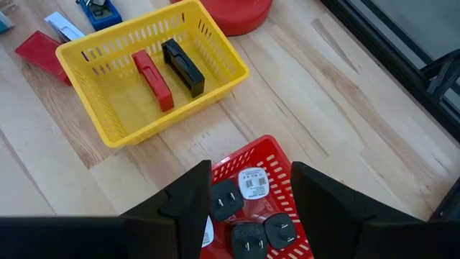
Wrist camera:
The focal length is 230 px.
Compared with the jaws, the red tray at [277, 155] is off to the right.
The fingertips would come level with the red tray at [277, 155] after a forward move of 0.105 metres.
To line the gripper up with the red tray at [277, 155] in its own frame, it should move 0.033 metres right and 0.044 metres down.
